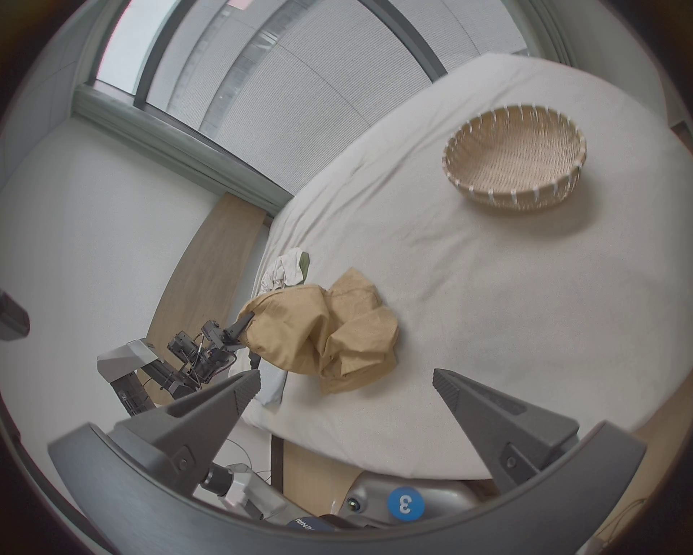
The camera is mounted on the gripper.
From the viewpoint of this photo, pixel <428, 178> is 420 millimeters away.
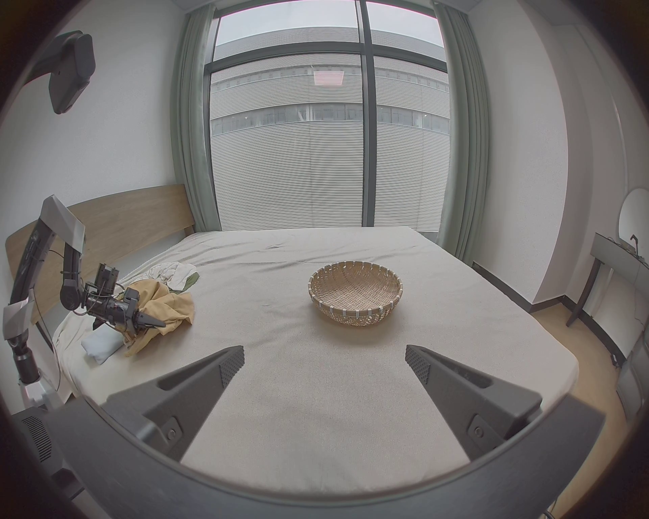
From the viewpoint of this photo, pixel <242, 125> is 1207 millimeters away.
